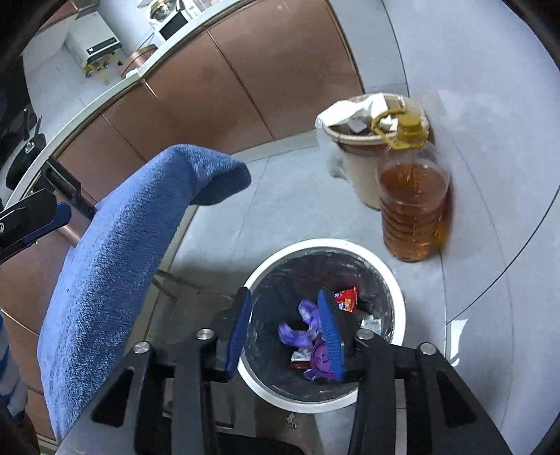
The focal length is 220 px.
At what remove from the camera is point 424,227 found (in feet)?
1.243

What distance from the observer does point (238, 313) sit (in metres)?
0.091

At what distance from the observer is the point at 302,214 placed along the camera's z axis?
745mm

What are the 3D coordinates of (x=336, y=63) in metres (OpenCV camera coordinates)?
(0.193, -0.644, 0.590)

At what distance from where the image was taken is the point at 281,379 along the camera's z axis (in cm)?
27.9

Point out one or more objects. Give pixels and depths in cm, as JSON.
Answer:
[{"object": "white-rimmed bin", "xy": [397, 301], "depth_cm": 22.4}, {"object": "oil bottle", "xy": [413, 207], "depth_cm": 34.6}]

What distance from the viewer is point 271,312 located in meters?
0.357

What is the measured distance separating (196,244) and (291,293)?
26.37 inches

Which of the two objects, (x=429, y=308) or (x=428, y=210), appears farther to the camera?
(x=429, y=308)

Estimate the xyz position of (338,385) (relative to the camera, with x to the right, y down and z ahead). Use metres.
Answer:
(0.072, 0.197, 0.235)

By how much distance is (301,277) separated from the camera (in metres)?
0.363

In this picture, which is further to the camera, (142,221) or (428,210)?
(428,210)

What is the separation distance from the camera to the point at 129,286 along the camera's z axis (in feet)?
0.654

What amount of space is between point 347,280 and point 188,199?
0.290 metres

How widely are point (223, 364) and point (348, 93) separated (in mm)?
917

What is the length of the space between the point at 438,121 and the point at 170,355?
1.705 feet

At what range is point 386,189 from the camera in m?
0.371

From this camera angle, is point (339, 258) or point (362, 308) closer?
point (339, 258)
